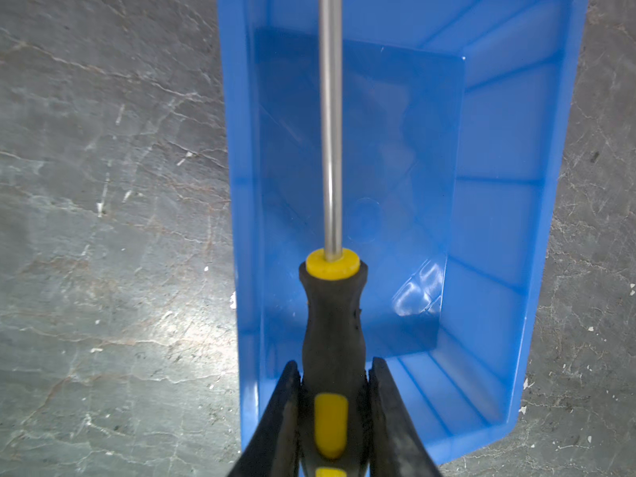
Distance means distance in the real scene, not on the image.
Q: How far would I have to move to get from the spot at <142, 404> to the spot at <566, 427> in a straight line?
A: They're about 35.2 centimetres apart.
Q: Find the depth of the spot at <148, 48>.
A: The depth is 12.2 centimetres.
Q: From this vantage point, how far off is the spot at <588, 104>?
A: About 17.3 centimetres.
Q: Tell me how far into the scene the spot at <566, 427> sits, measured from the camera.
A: 24.3 centimetres.
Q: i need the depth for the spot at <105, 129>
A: It's about 12.6 centimetres away.
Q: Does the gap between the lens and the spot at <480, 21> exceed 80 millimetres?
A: Yes
